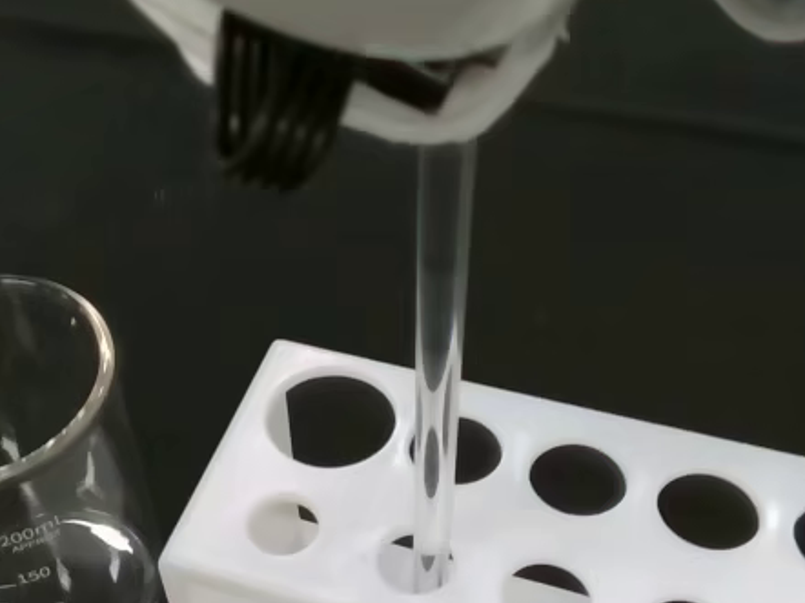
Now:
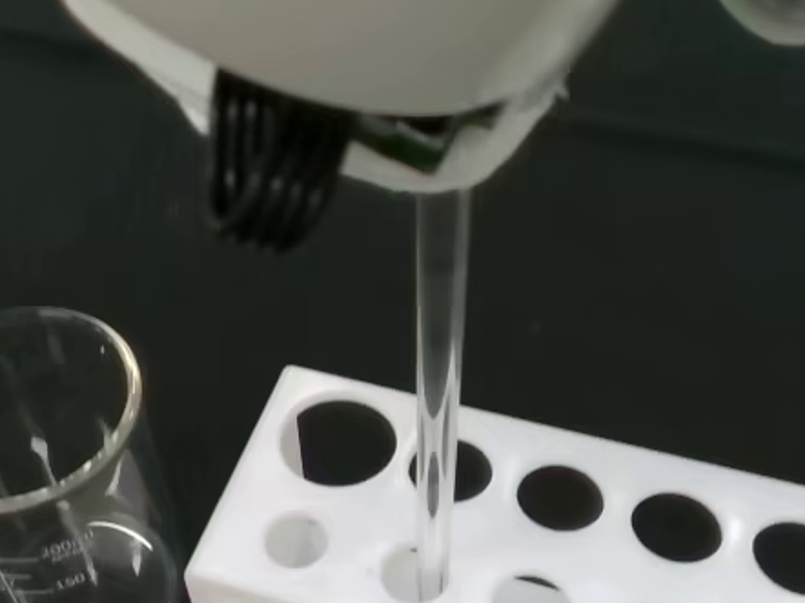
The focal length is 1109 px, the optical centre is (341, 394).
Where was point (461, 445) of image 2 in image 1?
[465, 421]
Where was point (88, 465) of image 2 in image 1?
[52, 442]
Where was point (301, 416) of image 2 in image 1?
[290, 392]
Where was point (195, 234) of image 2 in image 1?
[183, 219]
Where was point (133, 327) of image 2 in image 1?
[116, 315]
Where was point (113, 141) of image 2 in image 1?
[98, 125]
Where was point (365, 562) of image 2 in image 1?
[359, 548]
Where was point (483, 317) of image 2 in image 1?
[488, 304]
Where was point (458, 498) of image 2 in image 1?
[462, 478]
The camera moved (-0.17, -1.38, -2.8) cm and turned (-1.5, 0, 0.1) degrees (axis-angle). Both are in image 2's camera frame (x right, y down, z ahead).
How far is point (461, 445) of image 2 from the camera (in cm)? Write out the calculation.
Match in image 1: (465, 421)
Lens distortion: small
Without the rotation = (465, 421) rotated by (1.5, 0, -0.1) degrees = (465, 392)
Parallax in y = 392 − 445 = -53 px
Pixels from centre = 392 − 394 = -2 px
Depth = (focal length × move down − pixels from centre × move ahead) / parallax = (1109 × (-1.38) − (-2) × (-2.8)) / (-53) = (-1530.42 − 5.6) / (-53) = -1536.02 / (-53) = 29.0 cm
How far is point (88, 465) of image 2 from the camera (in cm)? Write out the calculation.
Match in image 1: (52, 442)
Lens distortion: small
Without the rotation = (52, 442) rotated by (1.5, 0, -0.1) degrees = (52, 413)
Parallax in y = 413 − 465 = -52 px
Pixels from centre = 413 − 394 = 19 px
Depth = (focal length × move down − pixels from centre × move ahead) / parallax = (1109 × (-1.38) − 19 × (-2.8)) / (-52) = (-1530.42 − (-53.2)) / (-52) = -1477.22 / (-52) = 28.4 cm
